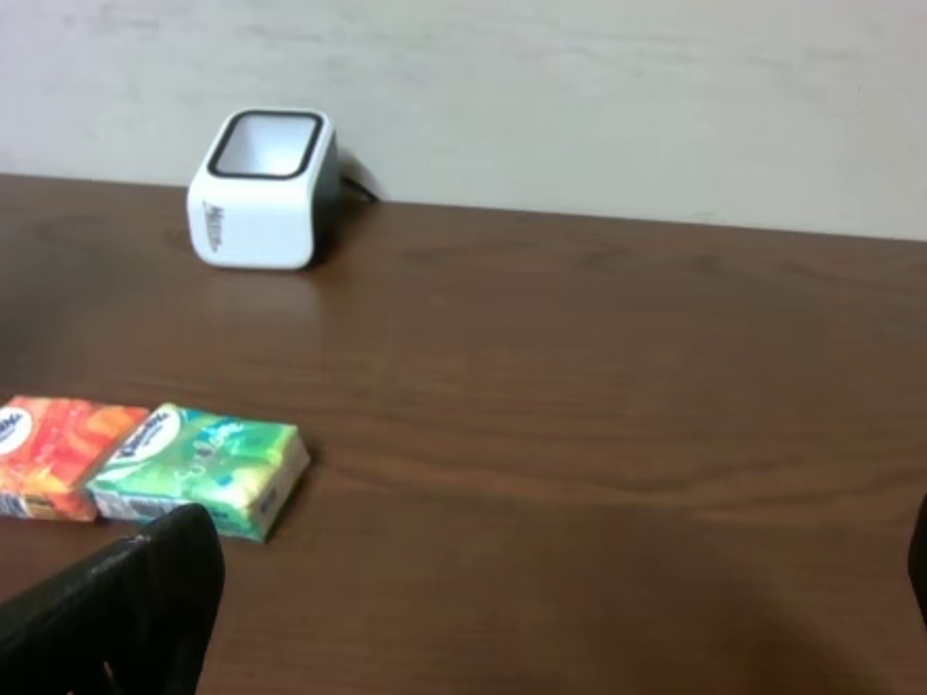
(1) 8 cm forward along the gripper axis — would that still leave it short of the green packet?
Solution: Yes.
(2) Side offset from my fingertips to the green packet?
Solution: 14.3 cm to the left.
